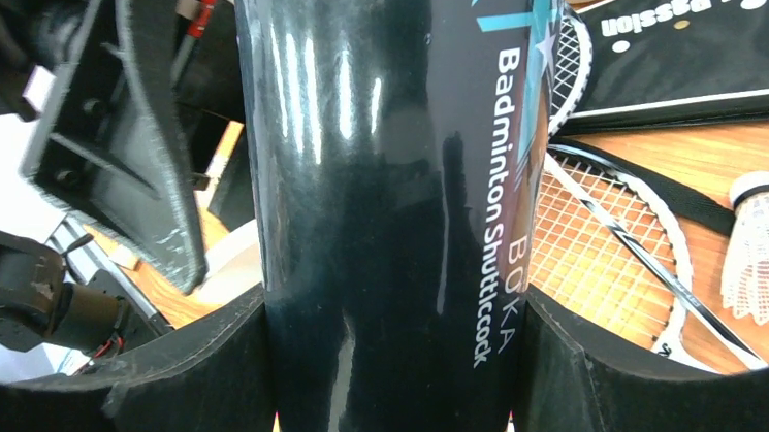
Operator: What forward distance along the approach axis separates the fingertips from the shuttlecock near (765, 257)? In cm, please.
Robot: 3.3 cm
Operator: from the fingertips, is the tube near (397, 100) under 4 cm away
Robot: Nope
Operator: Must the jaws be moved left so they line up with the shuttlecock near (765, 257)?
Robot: Nope
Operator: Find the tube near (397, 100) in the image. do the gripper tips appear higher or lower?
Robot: Lower
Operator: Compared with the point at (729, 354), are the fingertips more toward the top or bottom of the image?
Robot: Top
